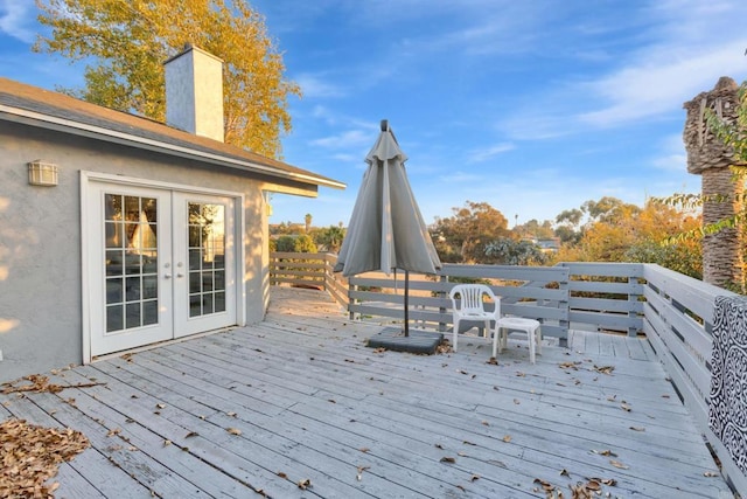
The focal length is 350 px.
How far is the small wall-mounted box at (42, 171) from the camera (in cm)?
355.6
